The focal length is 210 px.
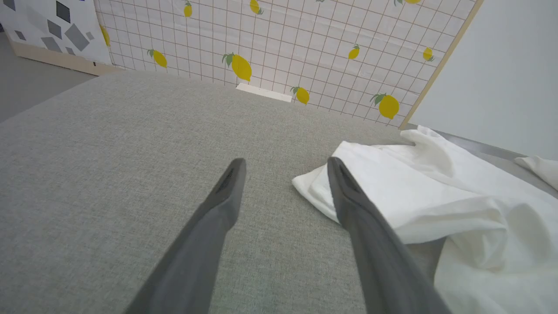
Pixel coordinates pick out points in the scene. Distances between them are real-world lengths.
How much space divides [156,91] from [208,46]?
0.580 m

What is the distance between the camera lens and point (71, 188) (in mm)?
157

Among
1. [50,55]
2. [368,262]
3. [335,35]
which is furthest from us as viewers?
[50,55]

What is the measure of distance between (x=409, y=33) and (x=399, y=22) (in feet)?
0.167

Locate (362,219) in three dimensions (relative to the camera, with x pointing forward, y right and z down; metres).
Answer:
(0.072, 0.029, 0.024)

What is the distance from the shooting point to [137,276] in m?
0.122

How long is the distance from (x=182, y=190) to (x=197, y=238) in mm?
119

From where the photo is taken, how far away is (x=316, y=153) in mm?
241

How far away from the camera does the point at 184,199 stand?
0.166 m

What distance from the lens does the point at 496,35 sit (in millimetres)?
771

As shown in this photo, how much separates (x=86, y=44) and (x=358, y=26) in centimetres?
106.1

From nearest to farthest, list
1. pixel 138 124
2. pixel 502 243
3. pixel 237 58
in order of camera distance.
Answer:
1. pixel 502 243
2. pixel 138 124
3. pixel 237 58

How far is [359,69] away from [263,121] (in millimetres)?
619

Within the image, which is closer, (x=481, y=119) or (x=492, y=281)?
(x=492, y=281)

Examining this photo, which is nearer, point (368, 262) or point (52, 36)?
point (368, 262)

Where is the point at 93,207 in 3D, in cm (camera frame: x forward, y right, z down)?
(14.9, -13.3, 4.3)

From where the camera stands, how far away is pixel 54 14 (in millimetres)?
778

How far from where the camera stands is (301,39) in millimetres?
721

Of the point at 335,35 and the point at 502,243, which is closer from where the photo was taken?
the point at 502,243

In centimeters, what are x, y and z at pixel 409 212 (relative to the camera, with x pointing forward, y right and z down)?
(16.0, 10.0, 4.9)

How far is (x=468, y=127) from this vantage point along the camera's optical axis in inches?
39.76

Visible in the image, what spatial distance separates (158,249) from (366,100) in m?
0.836

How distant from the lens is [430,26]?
642 millimetres
